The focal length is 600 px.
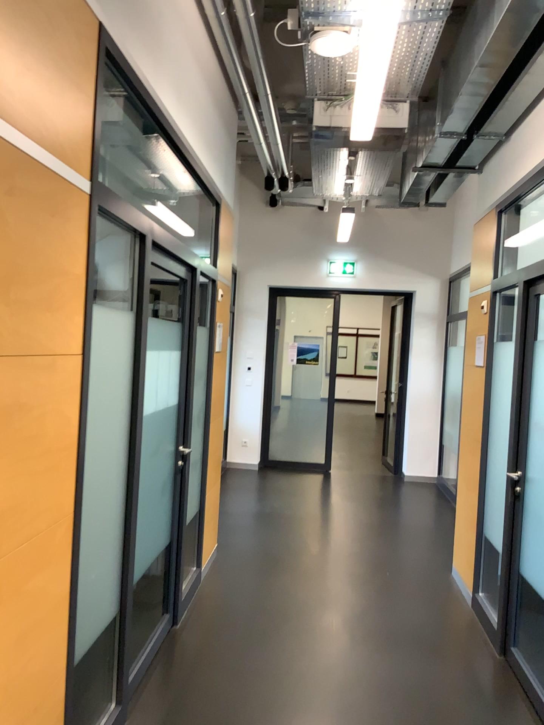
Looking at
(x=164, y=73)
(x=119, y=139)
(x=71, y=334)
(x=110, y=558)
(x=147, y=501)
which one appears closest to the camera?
(x=71, y=334)

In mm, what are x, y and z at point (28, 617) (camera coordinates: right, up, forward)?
(-662, -717, 1648)

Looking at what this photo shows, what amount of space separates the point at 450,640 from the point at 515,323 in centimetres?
185

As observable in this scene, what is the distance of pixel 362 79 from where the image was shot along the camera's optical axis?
8.88 feet

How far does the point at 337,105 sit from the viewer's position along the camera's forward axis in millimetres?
3596

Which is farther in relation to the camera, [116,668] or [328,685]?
[328,685]

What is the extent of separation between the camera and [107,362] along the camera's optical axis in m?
2.24

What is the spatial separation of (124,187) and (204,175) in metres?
1.13

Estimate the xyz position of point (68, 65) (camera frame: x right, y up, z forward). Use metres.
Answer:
(-0.57, 0.82, 1.70)

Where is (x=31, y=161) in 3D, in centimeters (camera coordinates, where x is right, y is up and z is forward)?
(-60, 49, 152)

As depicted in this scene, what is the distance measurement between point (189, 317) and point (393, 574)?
92.4 inches

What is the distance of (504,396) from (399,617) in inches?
58.8

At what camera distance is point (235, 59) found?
140 inches

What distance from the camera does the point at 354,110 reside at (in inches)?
122

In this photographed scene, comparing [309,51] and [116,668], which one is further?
[309,51]

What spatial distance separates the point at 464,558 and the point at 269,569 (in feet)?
4.48

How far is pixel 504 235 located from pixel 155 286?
223 centimetres

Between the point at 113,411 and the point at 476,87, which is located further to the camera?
the point at 476,87

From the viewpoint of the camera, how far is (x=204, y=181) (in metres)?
3.57

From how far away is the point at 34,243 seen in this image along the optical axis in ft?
5.13

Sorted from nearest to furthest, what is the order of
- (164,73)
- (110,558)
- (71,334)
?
(71,334)
(110,558)
(164,73)

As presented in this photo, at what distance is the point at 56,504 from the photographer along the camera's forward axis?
5.80 feet

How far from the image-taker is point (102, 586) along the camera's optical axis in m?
2.24
